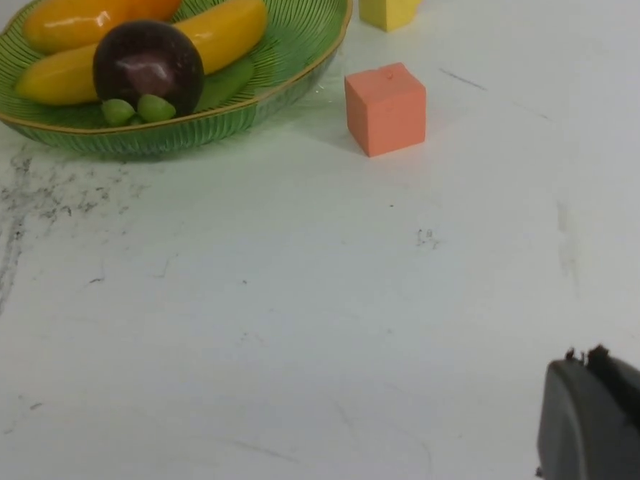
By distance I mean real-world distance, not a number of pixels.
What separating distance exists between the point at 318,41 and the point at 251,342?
251 mm

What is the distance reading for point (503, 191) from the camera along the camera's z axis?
333 mm

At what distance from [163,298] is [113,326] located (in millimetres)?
25

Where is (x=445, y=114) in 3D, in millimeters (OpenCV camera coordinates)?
(76, -75, 391)

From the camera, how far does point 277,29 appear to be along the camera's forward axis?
48.3cm

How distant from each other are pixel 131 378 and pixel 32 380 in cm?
4.4

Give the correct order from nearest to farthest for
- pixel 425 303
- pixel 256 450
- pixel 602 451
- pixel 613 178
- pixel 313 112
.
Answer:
pixel 602 451 < pixel 256 450 < pixel 425 303 < pixel 613 178 < pixel 313 112

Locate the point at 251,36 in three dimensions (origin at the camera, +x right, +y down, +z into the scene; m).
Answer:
(-0.048, -0.141, 0.457)

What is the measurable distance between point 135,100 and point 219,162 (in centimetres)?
5.7

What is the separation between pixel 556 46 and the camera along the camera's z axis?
43.3 cm

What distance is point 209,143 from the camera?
0.397 metres

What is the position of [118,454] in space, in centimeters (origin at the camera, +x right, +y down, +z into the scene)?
(-7.6, 8.2, 24.8)

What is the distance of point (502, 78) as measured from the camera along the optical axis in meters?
0.414

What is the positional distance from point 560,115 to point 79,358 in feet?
0.944

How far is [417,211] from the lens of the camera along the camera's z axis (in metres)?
0.330

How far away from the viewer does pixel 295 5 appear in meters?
0.480

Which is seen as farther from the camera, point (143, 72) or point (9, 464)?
point (143, 72)

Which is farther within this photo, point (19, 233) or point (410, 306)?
point (19, 233)

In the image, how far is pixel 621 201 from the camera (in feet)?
1.038

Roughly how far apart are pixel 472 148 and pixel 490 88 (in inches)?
2.57

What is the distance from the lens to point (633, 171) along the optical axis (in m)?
0.333

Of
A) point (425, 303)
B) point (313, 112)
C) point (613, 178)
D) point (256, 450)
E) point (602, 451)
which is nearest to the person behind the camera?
point (602, 451)

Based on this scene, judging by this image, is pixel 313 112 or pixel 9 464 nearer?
pixel 9 464
